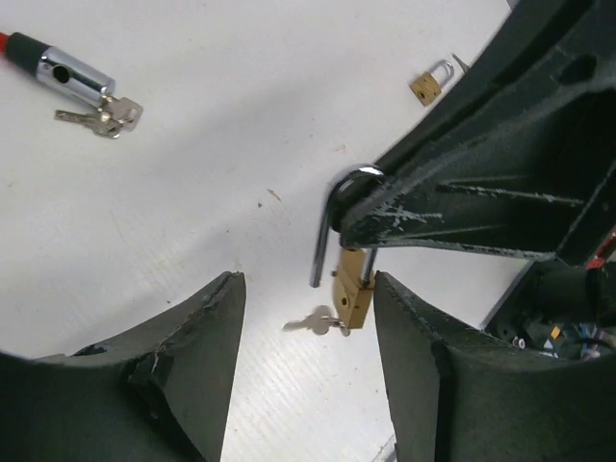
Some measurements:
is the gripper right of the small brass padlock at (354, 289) no
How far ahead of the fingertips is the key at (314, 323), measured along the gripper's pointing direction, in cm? 6 cm in the pointing direction.
